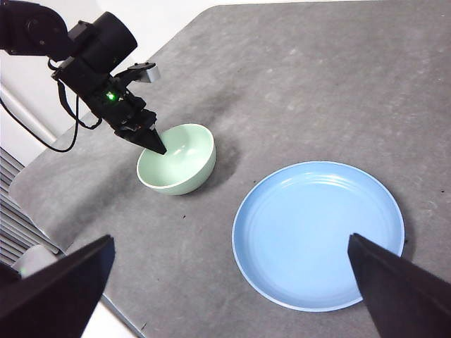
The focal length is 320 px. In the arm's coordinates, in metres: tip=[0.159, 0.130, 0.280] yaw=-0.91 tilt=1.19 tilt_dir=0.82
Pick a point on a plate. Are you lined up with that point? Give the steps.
Plate: at (318, 236)
Spot straight below the gripper: below the image
Gap right in the image ≈ 0.016 m
Gap up in the image ≈ 0.155 m
Image right, in the arm's axes = (cos(yaw), sin(yaw)) = (cos(-0.91), sin(-0.91)) = (0.614, -0.790)
Image up, in the arm's axes = (-sin(yaw), cos(yaw)) = (0.790, 0.614)
Move = gap right × image right + gap up × image up = 0.016 × (0.614, -0.790) + 0.155 × (0.790, 0.614) = (0.132, 0.083) m
New position = tip + move = (0.159, 0.130) + (0.132, 0.083) = (0.291, 0.213) m
Distance to move = √(0.132² + 0.083²) = 0.156 m
Lined up (within 0.02 m)? 0.156 ≥ 0.02, so no
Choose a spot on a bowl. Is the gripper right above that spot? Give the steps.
Bowl: at (184, 165)
Spot straight below the gripper: below the image
Gap right in the image ≈ -0.181 m
Gap up in the image ≈ 0.334 m
Image right, in the arm's axes = (cos(yaw), sin(yaw)) = (cos(-0.91), sin(-0.91)) = (0.614, -0.790)
Image up, in the arm's axes = (-sin(yaw), cos(yaw)) = (0.790, 0.614)
Move = gap right × image right + gap up × image up = -0.181 × (0.614, -0.790) + 0.334 × (0.790, 0.614) = (0.153, 0.348) m
New position = tip + move = (0.159, 0.130) + (0.153, 0.348) = (0.312, 0.478) m
Distance to move = √(0.153² + 0.348²) = 0.380 m
Lined up (within 0.02 m)? 0.380 ≥ 0.02, so no
